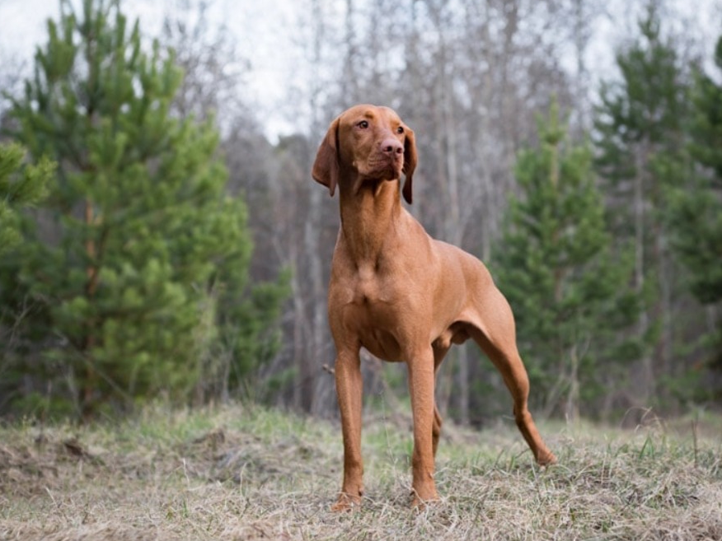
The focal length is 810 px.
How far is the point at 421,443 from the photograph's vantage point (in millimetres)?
3870

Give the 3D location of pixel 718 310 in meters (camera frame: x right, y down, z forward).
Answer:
(9.46, 1.05, 21.34)

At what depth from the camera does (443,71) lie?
19606 mm

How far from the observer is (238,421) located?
23.2 feet

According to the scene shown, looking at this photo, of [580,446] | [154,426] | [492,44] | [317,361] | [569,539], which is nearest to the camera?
[569,539]

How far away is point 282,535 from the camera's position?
3.12m

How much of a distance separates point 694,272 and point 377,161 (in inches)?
494

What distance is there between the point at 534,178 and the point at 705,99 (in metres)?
3.20

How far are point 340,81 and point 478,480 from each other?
1697cm

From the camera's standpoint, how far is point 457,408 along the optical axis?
19.8m

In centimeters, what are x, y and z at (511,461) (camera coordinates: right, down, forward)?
(85, 108, 459)

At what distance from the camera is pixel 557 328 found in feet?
47.7

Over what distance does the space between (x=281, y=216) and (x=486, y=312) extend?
798 inches

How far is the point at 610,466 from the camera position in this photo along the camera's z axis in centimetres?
424

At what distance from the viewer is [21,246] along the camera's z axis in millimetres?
10931

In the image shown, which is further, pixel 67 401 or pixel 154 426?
pixel 67 401

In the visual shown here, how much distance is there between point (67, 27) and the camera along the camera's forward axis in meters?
11.4

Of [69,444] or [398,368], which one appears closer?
[69,444]

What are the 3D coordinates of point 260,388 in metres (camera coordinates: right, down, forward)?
(-1.09, 1.28, 8.83)

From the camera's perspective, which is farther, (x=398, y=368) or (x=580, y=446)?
(x=398, y=368)

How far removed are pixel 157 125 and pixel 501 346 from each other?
7.93 meters

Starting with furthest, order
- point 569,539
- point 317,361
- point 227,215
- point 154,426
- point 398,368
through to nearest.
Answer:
point 398,368, point 227,215, point 317,361, point 154,426, point 569,539

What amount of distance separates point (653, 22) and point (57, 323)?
15.3m
